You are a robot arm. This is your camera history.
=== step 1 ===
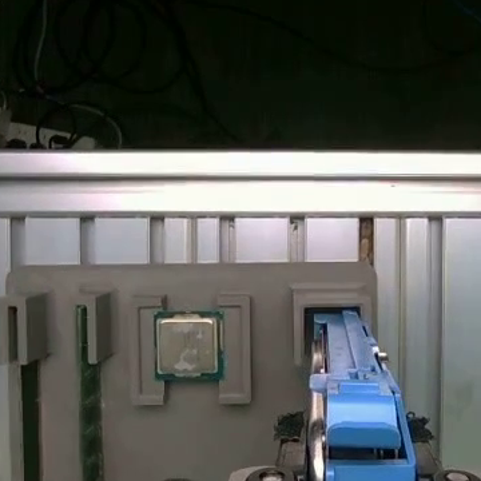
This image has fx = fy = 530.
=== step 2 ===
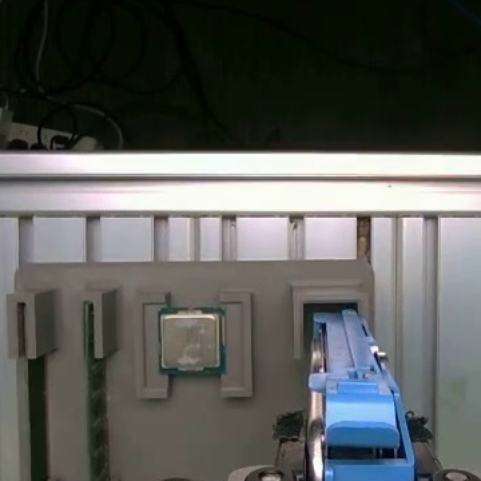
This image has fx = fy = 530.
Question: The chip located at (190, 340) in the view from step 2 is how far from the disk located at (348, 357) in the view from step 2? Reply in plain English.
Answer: They're about 140mm apart.

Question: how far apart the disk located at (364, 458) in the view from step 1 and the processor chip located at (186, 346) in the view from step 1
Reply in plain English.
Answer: My estimate is 176mm.

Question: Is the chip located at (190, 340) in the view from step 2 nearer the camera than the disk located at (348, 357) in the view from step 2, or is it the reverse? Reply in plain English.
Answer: The disk is closest.

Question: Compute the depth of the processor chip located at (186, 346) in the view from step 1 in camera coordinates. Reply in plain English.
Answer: About 281mm.

